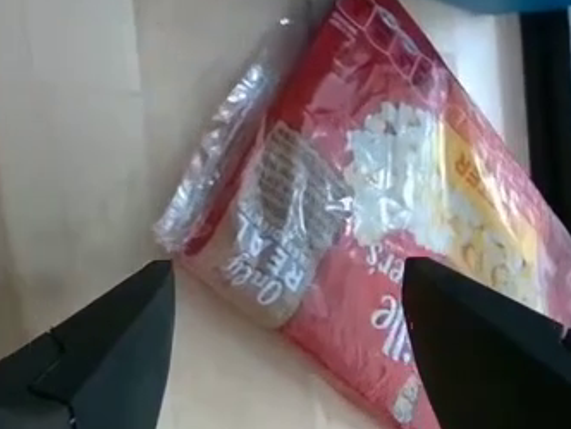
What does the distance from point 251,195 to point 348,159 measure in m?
0.032

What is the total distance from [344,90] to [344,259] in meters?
0.045

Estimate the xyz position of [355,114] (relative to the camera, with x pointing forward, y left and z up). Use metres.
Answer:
(0.152, -0.019, 0.027)

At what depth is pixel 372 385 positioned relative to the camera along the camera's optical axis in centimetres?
16.1

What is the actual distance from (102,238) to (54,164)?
20 mm

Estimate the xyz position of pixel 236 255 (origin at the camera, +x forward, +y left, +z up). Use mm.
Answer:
(129, 12, -9)

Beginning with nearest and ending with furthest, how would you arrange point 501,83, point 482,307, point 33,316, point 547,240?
1. point 482,307
2. point 33,316
3. point 547,240
4. point 501,83

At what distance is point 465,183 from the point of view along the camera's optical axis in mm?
181

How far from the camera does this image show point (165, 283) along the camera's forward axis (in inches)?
3.69

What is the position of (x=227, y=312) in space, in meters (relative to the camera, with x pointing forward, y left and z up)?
(0.149, 0.015, -0.026)

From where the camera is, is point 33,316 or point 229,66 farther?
point 229,66

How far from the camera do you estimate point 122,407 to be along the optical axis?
0.238 feet

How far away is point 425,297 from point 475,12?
15.3cm

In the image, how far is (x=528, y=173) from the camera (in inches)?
9.71

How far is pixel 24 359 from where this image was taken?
0.215ft

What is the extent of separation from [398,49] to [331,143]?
43 millimetres

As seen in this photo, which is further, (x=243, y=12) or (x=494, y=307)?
(x=243, y=12)

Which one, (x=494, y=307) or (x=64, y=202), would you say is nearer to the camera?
(x=494, y=307)

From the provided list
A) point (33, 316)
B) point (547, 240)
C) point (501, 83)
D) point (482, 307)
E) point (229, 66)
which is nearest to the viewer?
point (482, 307)

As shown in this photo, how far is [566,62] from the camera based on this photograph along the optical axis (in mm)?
240

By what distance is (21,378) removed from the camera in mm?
61

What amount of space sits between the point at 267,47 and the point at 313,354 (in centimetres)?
8.2

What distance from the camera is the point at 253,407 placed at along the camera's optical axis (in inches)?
6.18
